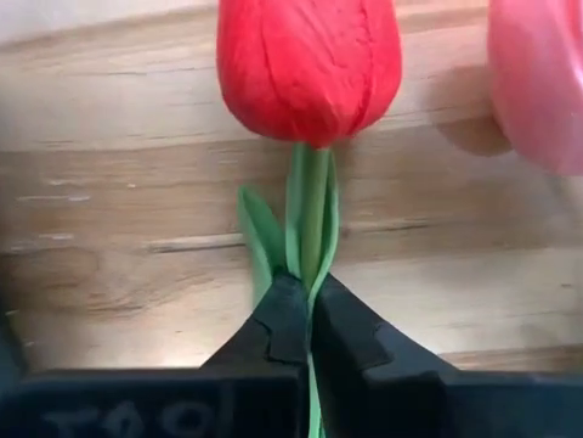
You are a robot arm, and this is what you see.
how far the pink tulip at [576, 78] from the surface at [545, 177]
Answer:
4 centimetres
Give me the depth of the pink tulip at [576, 78].
Answer:
7 centimetres
I'm trying to figure out if the surface at [20, 226] or the surface at [486, 421] is closer to the camera. Which?
Answer:
The surface at [486, 421]
